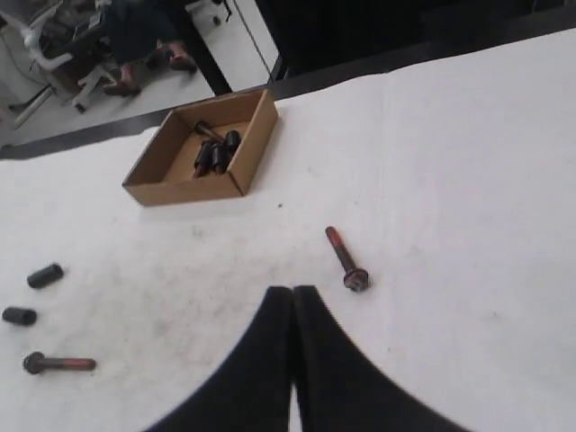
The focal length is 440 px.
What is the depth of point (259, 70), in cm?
241.8
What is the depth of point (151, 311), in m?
0.39
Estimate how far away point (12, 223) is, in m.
0.59
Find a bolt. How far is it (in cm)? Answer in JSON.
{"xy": [34, 364], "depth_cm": 39.1}
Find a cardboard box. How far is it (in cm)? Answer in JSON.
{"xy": [168, 188], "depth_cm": 48.7}
